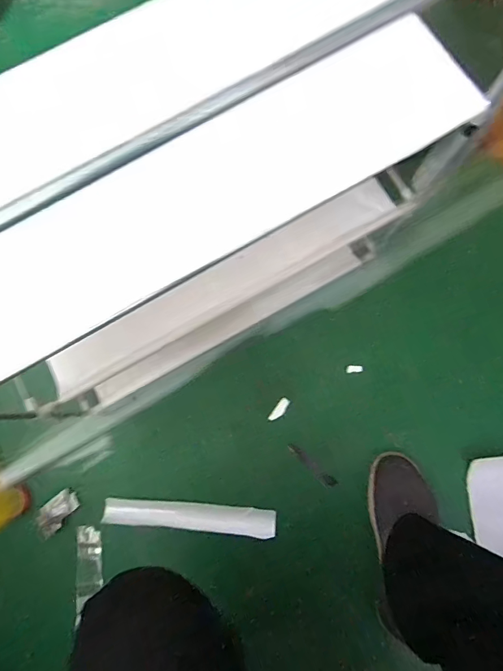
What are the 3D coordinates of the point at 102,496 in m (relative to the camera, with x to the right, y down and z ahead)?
(-0.258, 0.279, 0.693)

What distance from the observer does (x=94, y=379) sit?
1.764 ft

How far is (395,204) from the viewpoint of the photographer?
1.846 feet

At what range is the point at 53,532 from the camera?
66.9 cm

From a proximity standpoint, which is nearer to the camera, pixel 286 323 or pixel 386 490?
pixel 386 490

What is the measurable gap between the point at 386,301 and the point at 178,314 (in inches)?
15.84

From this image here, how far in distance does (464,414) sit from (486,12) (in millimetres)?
902

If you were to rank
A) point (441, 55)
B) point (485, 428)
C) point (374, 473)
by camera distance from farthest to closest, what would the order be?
point (485, 428)
point (374, 473)
point (441, 55)

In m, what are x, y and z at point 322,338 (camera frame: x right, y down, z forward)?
(0.139, 0.006, 0.775)

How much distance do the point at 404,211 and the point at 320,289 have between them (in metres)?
0.224

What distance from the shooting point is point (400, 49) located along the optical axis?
0.414 meters

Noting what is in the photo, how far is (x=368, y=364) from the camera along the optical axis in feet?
2.537

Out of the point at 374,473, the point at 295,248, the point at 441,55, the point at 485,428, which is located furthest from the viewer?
the point at 485,428

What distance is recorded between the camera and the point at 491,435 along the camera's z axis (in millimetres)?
738

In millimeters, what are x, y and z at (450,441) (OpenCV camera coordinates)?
(364, 193, 729)

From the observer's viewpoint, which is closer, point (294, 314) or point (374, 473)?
point (374, 473)

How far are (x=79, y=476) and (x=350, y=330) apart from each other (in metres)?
0.555

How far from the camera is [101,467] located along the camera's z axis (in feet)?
2.261

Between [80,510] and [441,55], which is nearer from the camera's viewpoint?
[441,55]

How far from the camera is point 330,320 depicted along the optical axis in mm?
769

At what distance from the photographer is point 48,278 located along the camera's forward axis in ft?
1.529

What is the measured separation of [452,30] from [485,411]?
0.888 meters

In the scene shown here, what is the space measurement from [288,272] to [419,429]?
0.387 m
